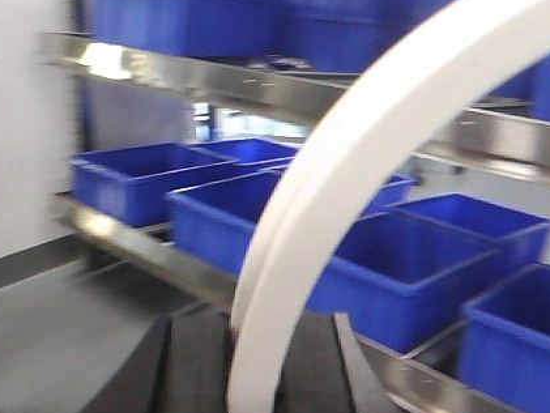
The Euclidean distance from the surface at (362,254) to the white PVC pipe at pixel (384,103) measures 1.72 m.
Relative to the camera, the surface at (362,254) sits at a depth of 1.78 m.
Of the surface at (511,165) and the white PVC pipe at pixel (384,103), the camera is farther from the surface at (511,165).
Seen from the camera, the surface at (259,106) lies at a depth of 1.39 m.
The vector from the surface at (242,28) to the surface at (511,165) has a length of 0.87 m.
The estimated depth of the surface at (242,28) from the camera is 1.71 m.
